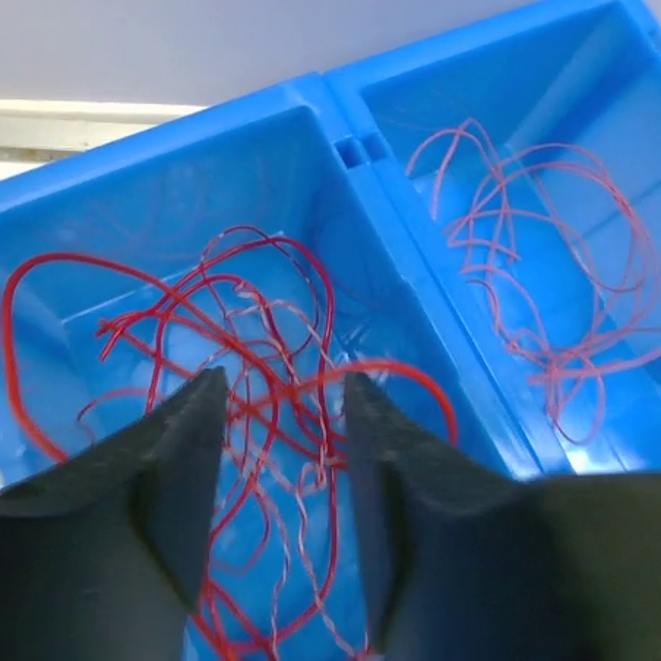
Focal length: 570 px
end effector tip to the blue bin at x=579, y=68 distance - 23 cm
